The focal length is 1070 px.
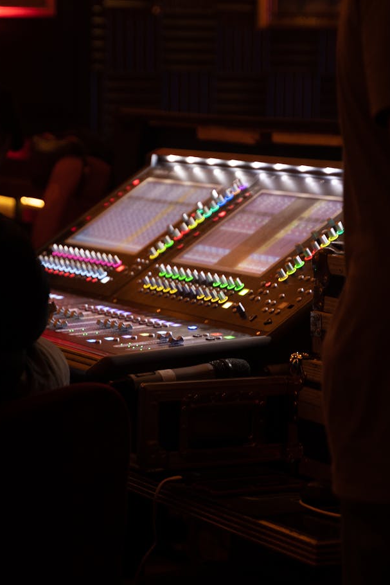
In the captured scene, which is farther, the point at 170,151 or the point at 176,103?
the point at 176,103

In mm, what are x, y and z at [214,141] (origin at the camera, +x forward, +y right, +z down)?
(3165, 57, -445)

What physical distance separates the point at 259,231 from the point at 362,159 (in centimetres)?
151

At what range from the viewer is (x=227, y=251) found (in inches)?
109

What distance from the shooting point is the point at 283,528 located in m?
1.90

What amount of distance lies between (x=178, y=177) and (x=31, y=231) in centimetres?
144

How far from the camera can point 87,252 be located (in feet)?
10.3

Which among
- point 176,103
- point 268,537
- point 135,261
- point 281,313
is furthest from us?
point 176,103

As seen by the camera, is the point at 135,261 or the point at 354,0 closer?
the point at 354,0

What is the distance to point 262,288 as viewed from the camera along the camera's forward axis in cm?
254

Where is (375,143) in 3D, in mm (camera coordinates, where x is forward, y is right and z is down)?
(1249, 210, -173)

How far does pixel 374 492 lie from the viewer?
1221mm

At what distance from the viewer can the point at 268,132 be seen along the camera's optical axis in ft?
9.45

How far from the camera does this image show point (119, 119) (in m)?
3.38

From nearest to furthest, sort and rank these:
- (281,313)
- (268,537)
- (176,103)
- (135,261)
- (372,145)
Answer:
(372,145) < (268,537) < (281,313) < (135,261) < (176,103)

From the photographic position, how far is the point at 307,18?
6358 millimetres

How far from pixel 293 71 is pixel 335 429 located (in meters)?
5.51

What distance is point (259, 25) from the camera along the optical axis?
6373 millimetres

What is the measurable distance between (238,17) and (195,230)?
3.81m

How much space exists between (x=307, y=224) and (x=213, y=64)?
13.3ft

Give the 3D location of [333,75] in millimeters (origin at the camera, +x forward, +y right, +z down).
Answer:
(6601, 849, -1333)

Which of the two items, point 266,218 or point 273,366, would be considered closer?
point 273,366

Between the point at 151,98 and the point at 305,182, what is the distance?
3898 millimetres
